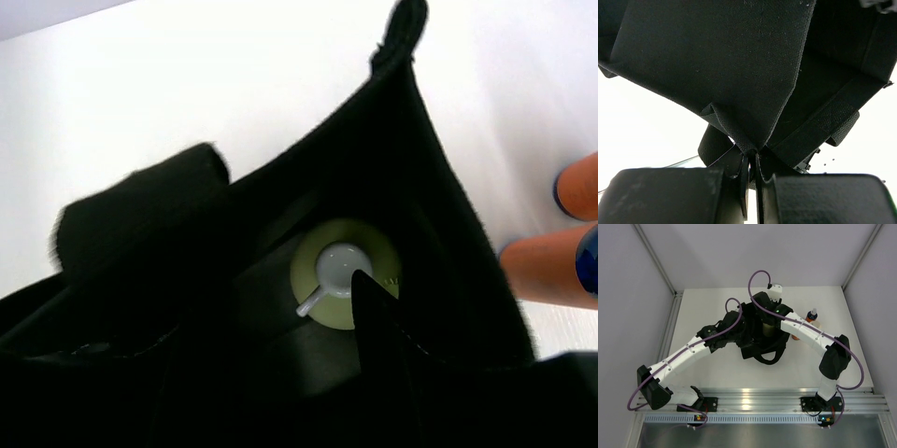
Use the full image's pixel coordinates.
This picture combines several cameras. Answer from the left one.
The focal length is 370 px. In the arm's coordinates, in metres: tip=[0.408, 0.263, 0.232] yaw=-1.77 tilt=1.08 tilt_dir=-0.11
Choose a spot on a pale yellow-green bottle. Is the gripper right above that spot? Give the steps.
Pale yellow-green bottle: at (343, 271)
Where the gripper would land: (312, 285)
Offset right in the image ~ 0.021 m
Offset up in the image ~ 0.006 m
Image right, in the arm's axes = (cos(yaw), sin(yaw)) = (cos(-1.77), sin(-1.77)) = (-0.198, -0.980)
Image up, in the arm's axes = (-sin(yaw), cos(yaw)) = (0.980, -0.198)
Move = offset right * image right + offset up * image up = 0.021 * (-0.198, -0.980) + 0.006 * (0.980, -0.198) = (0.002, -0.022) m
New position = tip + move = (0.408, 0.263) + (0.002, -0.022) = (0.410, 0.241) m
Distance to move = sqrt(0.002**2 + (-0.022)**2) = 0.022 m
Lined up (within 0.02 m)? 0.022 >= 0.02, so no
